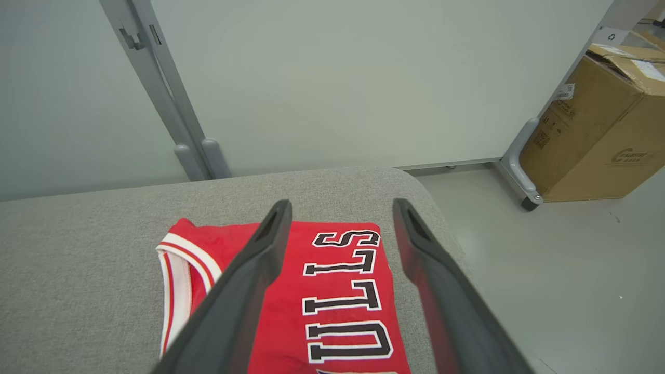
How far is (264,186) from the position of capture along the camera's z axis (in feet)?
1.108

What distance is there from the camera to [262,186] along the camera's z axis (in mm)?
339

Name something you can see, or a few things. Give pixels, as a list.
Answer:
- brown cardboard box [598, 134]
